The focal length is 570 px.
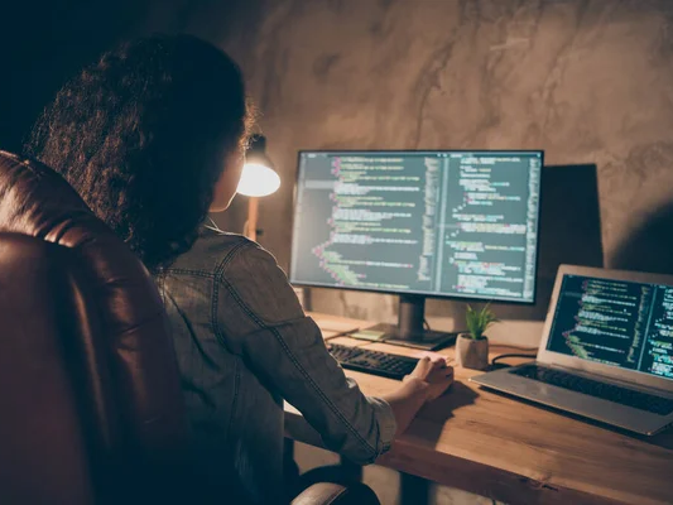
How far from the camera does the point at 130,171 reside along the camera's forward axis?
0.81 m

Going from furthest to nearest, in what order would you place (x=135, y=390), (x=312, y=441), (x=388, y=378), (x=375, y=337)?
(x=375, y=337), (x=388, y=378), (x=312, y=441), (x=135, y=390)

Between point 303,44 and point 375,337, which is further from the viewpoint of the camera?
point 303,44

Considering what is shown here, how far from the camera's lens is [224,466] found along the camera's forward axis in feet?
2.82

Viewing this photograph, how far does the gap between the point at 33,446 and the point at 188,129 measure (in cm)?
46

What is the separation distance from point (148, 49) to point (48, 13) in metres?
1.78

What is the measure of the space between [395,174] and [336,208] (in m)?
0.20

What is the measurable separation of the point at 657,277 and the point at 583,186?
392 millimetres

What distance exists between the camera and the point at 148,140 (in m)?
0.79

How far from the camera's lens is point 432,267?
149cm

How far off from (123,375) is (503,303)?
113 cm

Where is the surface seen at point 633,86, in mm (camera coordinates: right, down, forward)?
(740, -414, 1403)

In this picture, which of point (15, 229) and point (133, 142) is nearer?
point (15, 229)

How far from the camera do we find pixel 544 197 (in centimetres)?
153

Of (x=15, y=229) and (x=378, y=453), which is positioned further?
(x=378, y=453)

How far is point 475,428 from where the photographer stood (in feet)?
3.11

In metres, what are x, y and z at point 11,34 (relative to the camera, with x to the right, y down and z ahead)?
(-1.20, -0.81, 2.14)

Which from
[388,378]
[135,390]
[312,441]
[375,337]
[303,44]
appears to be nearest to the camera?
[135,390]

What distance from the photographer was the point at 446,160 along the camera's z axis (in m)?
1.48

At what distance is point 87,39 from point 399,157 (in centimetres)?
154

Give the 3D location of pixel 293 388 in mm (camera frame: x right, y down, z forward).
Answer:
(-62, 196, 822)

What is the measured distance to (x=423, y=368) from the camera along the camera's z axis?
3.72 feet

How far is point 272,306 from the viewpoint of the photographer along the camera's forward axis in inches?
31.4
